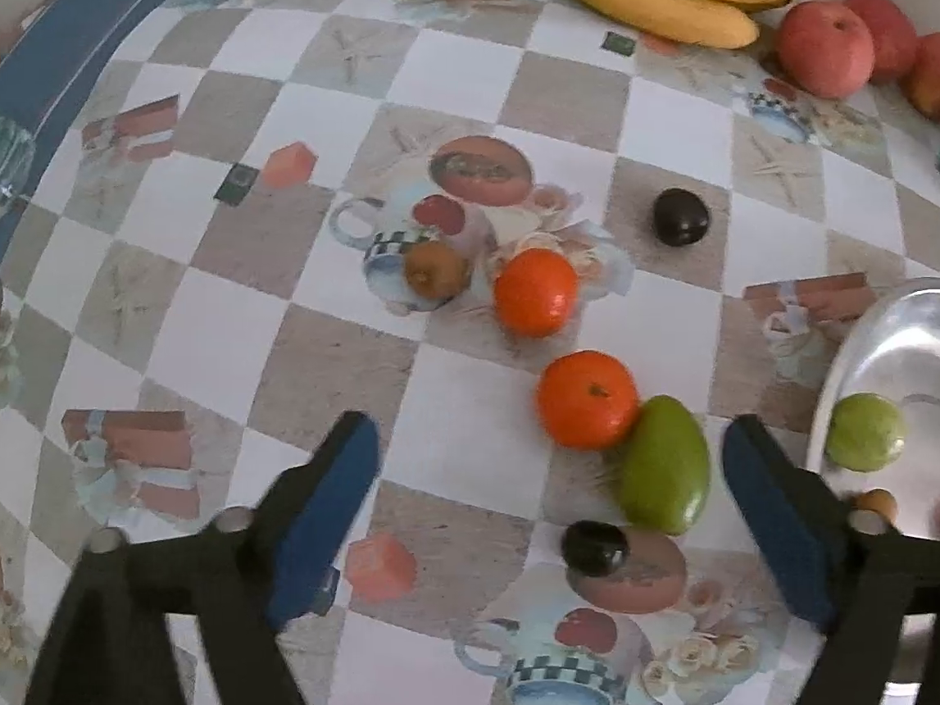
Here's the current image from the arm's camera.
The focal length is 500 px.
Is the green mango located at (661,490) found to the left or right of the steel basin located at (935,350) in this wrist-cam image?
A: left B: right
A: left
Horizontally, relative to the steel basin located at (935,350), is the dark round fruit located at (680,216) left or right in the picture?
A: right B: left
B: left
In the image, does the dark round fruit located at (680,216) appear up or down from the green mango located at (661,490)?
A: down B: up
B: up
Is the dark round fruit located at (680,216) too wide for a parallel gripper with a 4 cm stroke?
A: Yes B: No
B: No
Compared to the dark round fruit located at (680,216), is the steel basin located at (935,350) down or up on screen?
A: down B: up
A: down
